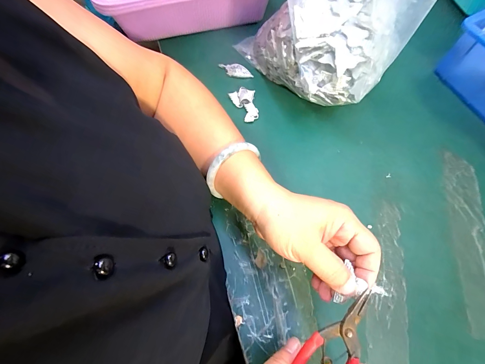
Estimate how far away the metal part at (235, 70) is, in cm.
42.1
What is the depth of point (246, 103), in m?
0.386
